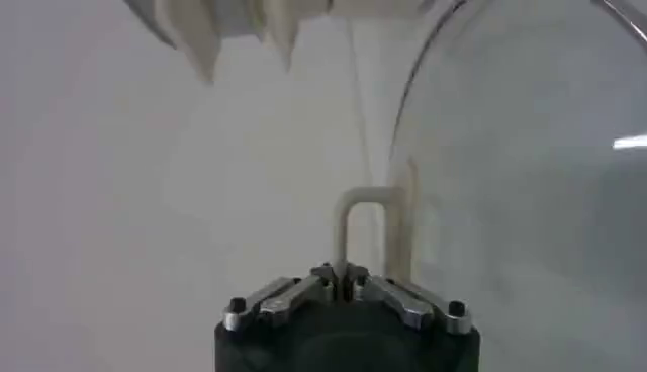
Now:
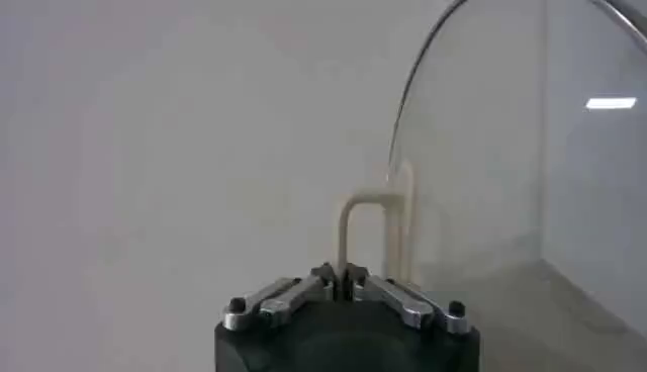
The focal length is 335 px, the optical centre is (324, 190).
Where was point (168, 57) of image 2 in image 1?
out of view
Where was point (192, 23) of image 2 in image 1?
[24, 101]
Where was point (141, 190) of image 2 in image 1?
out of view
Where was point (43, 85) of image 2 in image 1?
out of view
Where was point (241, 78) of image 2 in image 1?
[76, 154]
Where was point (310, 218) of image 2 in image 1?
[151, 297]
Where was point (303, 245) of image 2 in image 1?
[144, 327]
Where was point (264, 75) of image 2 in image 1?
[101, 151]
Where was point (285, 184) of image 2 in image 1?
[123, 261]
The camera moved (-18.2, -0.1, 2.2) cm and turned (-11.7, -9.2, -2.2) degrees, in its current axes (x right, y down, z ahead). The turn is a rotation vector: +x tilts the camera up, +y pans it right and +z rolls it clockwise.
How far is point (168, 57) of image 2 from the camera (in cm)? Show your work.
Same point in image 1: out of view, so can't triangulate
Depth ≈ 58.9 cm
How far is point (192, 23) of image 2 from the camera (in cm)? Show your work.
Same point in image 1: (24, 101)
Lens distortion: small
Corrected for the turn = (24, 101) rotated by (11.7, 9.2, 2.2) degrees = (96, 28)
Parallax in x = 96 − 192 = -96 px
Pixels from centre = 96 − 324 = -228 px
Depth = (focal length × move right − pixels from centre × move ahead) ÷ parallax = (335 × (-18.2) − (-228) × 2.2) ÷ (-96) = (-6097 − (-501.6)) ÷ (-96) = -5595.4 ÷ (-96) = 58.3 cm
